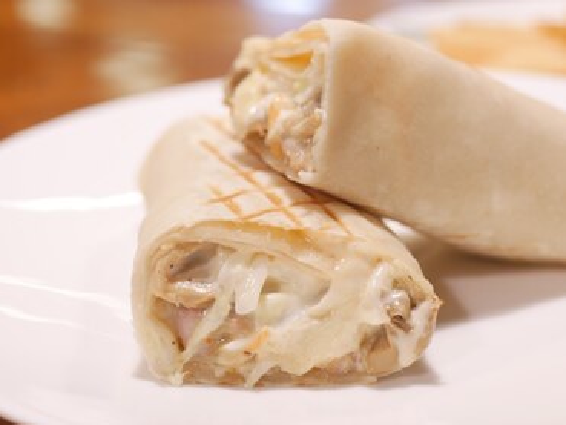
Relative to the camera, the rolled tortilla wrap near (264,273) sits at a depth of 32.5 centimetres.
